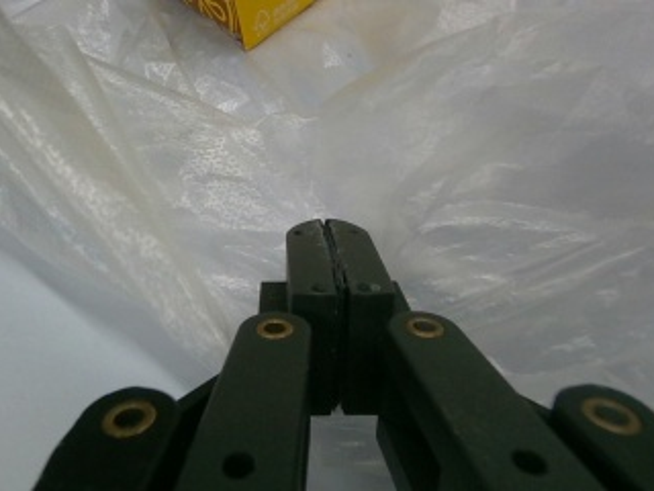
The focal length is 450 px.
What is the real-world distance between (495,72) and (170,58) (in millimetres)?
110

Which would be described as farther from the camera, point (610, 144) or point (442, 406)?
point (610, 144)

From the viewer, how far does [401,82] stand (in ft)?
0.467

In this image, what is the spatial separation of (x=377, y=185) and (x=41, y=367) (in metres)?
0.099

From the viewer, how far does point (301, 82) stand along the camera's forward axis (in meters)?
0.146

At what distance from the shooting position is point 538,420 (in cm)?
5.5

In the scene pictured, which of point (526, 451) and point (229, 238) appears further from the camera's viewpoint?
point (229, 238)

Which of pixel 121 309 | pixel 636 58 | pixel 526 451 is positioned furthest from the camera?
pixel 636 58

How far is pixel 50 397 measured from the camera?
0.101m

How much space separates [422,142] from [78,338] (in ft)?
0.362

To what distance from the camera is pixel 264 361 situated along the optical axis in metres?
0.064

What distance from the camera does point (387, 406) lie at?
0.251 ft

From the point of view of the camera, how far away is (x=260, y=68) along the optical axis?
0.150m

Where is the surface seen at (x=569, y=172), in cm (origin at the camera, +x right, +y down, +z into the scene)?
(6.9, -2.1, 13.2)

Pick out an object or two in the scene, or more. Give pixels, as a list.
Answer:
- carton [260,19]

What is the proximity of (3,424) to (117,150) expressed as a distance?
0.267ft

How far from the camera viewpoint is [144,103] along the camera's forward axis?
0.144 m

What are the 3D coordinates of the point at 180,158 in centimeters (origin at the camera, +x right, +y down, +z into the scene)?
(-4.5, -2.7, 13.3)
